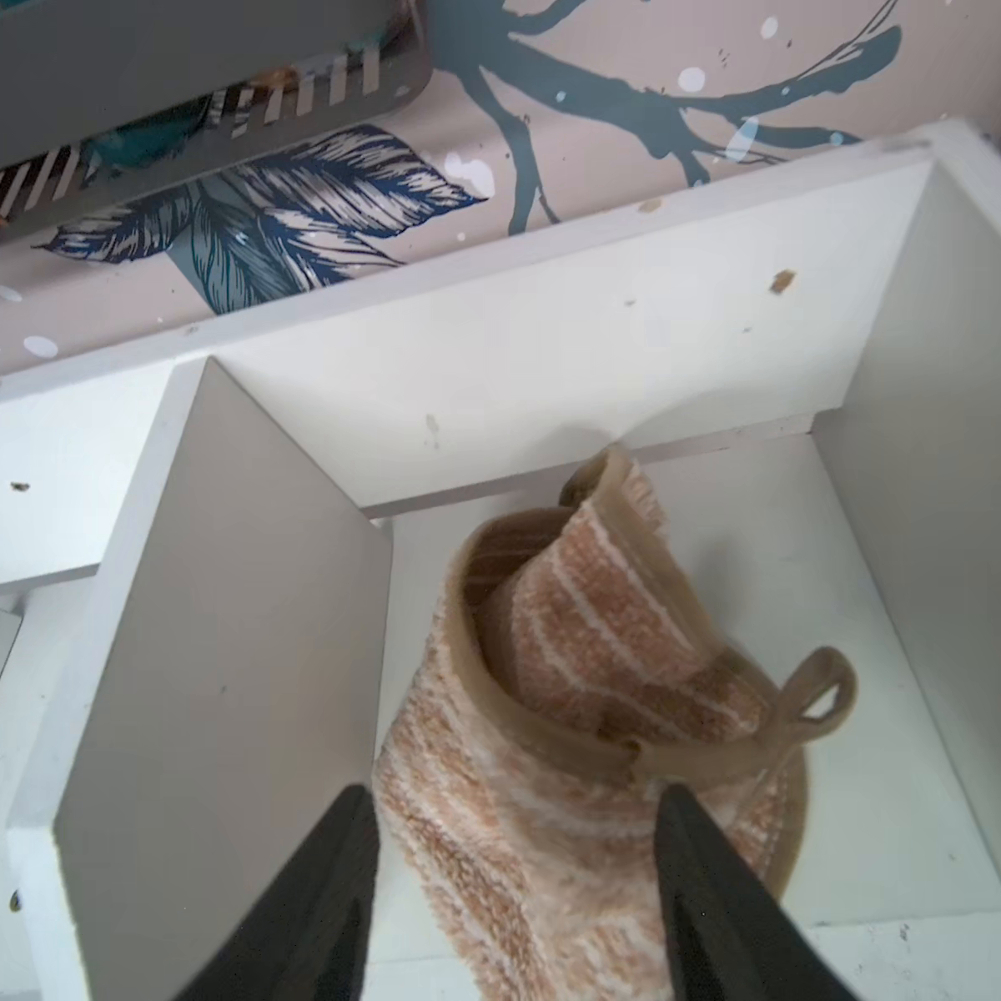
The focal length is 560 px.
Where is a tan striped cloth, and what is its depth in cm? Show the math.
Location: (580, 696)
Opposite edges: (436, 917), (712, 623)
Size in the image = sqrt((712 - 436)^2 + (917 - 623)^2) = 403 px
Actual size ≈ 11.2 cm
Distance = focal length * actual size / size in the image = 560 * 11.2 / 403 = 15.6 cm
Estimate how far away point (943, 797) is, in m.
0.162
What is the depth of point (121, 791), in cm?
11.2
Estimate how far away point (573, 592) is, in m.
0.141
